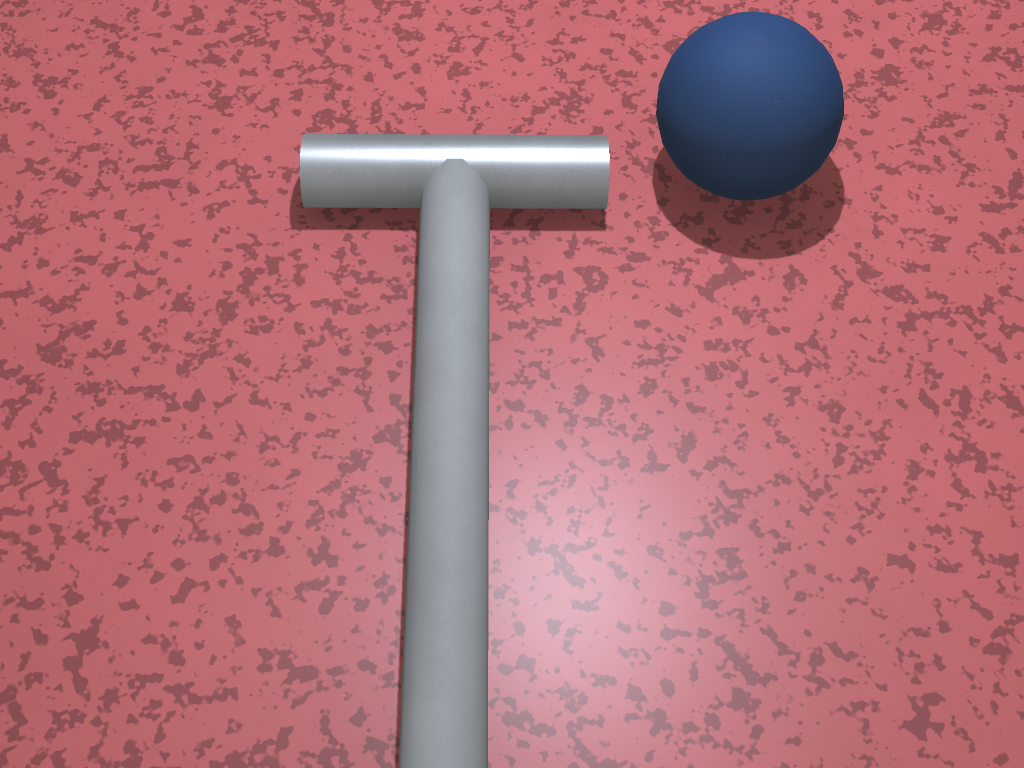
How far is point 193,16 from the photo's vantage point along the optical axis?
0.64m

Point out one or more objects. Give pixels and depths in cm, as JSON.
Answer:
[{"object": "ball", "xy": [750, 106], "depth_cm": 53.2}]

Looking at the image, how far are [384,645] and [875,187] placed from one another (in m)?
0.26

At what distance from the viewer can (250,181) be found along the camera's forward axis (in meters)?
0.59

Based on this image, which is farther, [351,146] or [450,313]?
[351,146]

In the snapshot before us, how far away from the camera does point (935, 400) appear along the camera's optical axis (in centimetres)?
53.2

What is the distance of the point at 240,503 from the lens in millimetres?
505

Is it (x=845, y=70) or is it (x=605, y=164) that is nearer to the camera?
(x=605, y=164)

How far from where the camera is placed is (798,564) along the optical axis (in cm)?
49.5

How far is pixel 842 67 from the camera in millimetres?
625

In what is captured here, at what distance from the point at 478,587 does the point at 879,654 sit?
0.12 m

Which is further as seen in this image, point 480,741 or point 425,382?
point 425,382

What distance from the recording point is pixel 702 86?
0.54m

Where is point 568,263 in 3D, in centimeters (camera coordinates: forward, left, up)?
(56.5, -2.0, 4.3)

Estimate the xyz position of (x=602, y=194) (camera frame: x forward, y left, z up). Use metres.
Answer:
(0.563, -0.032, 0.068)

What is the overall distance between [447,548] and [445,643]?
31 mm

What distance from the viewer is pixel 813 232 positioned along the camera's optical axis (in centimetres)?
57.5
